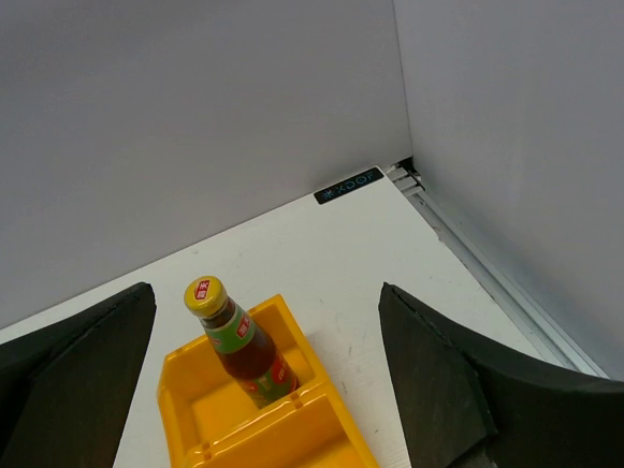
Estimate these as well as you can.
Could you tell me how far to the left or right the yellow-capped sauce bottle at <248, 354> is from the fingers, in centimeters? Left 2.5cm
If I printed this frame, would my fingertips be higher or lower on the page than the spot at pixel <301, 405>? Higher
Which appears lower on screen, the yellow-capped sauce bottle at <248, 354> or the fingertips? The yellow-capped sauce bottle at <248, 354>
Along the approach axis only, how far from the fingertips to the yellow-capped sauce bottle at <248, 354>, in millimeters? 78mm
